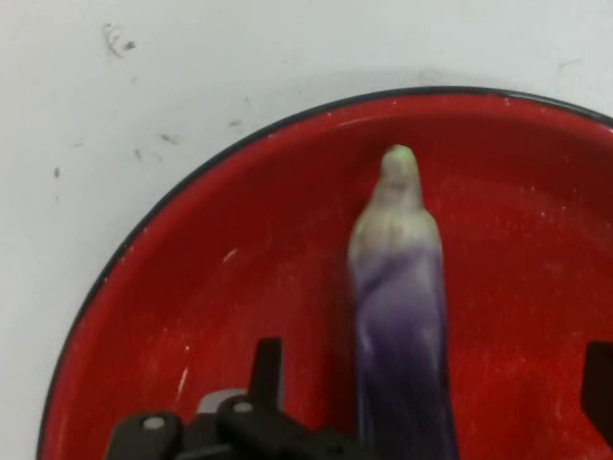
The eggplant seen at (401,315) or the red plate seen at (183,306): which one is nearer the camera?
the eggplant

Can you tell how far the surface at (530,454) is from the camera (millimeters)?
212 millimetres

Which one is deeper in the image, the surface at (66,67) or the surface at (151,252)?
the surface at (66,67)

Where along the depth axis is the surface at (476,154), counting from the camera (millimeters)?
214 millimetres

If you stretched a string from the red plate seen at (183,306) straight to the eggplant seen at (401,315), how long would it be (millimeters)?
79 millimetres

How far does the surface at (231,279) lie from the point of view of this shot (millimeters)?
233 millimetres

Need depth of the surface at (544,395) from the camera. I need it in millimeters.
213 millimetres

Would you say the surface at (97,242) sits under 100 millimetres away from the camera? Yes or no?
no

